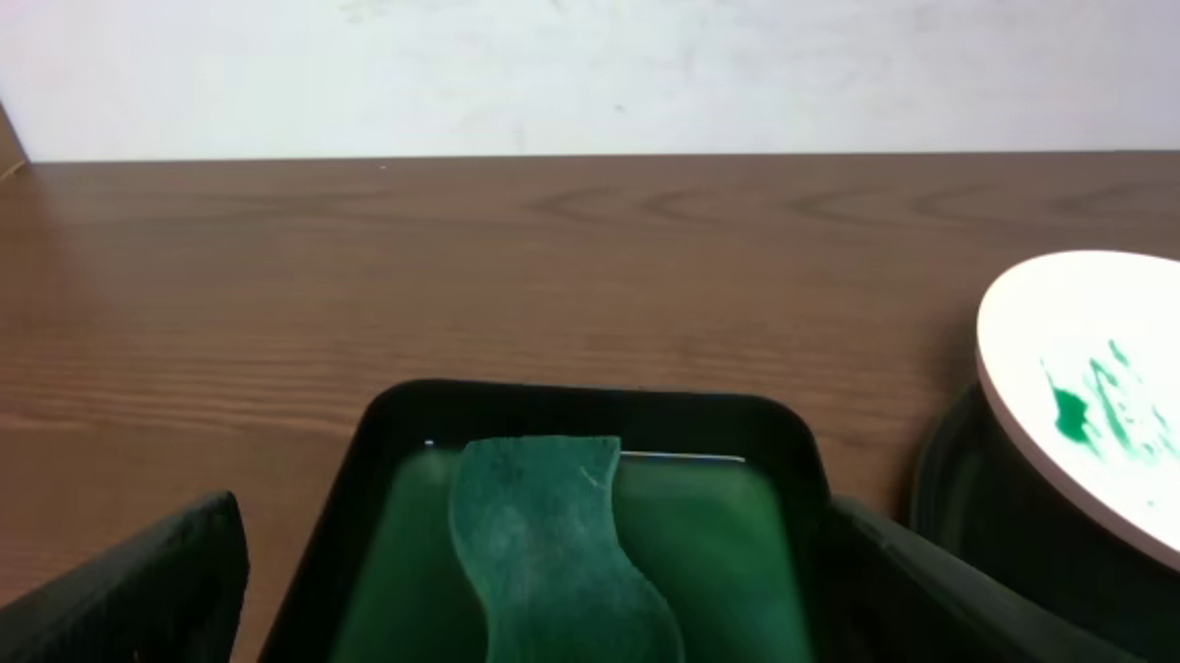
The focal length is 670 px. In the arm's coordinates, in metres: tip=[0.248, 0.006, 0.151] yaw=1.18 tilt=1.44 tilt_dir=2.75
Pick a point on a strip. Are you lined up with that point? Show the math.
Strip: pixel (544, 540)
Where the gripper would land if lowered vertically: below the image
Error right in the image: about 0.004 m
Error up in the image: about 0.093 m
Image right, in the arm's axes = (cos(yaw), sin(yaw)) = (cos(1.18), sin(1.18)) = (0.381, 0.925)
Image up, in the arm's axes = (-sin(yaw), cos(yaw)) = (-0.925, 0.381)
Move = error right * image right + error up * image up = 0.004 * (0.381, 0.925) + 0.093 * (-0.925, 0.381) = (-0.085, 0.039) m
New position = tip + move = (0.248, 0.006) + (-0.085, 0.039) = (0.163, 0.045) m
Distance to move = sqrt((-0.085)^2 + 0.039^2) = 0.094 m
Lined up (within 0.02 m)? 0.094 >= 0.02, so no
